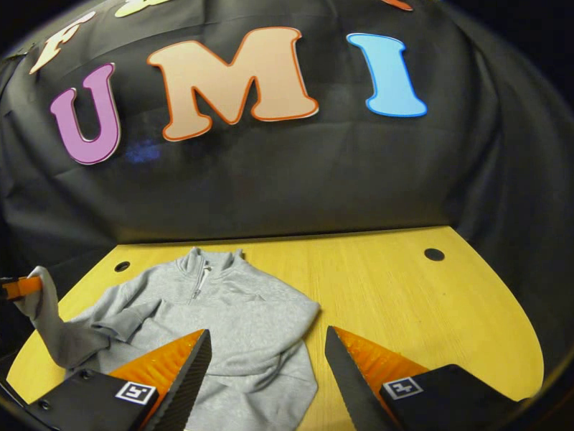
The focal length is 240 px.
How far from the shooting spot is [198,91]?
1.433 feet

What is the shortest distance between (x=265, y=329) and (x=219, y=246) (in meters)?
0.353

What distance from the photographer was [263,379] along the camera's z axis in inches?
8.92

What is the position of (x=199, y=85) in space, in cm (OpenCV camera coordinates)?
(-19.2, -34.9, 42.9)

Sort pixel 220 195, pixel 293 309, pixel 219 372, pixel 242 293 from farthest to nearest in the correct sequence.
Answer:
pixel 220 195, pixel 242 293, pixel 293 309, pixel 219 372

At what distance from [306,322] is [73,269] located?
912 millimetres

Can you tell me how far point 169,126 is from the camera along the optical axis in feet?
1.545

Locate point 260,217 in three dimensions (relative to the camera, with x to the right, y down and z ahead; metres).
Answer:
(-0.069, 0.005, 0.591)

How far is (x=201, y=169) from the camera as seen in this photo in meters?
0.535

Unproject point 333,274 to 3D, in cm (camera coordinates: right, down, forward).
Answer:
(10.0, 13.7, 46.2)

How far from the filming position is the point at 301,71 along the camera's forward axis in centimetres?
43.7

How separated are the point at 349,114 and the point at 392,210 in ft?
0.965

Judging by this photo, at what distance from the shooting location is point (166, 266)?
0.475 m

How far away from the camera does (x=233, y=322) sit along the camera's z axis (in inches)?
12.67

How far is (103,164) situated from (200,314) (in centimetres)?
52.9

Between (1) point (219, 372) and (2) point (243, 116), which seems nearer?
(1) point (219, 372)

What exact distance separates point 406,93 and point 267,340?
66.0cm

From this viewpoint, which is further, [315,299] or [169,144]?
[169,144]

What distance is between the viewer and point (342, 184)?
1.792 ft

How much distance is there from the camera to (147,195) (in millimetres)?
557

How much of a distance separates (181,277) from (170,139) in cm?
37.6

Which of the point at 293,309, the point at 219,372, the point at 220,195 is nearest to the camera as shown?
the point at 219,372

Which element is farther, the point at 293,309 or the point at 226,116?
the point at 226,116
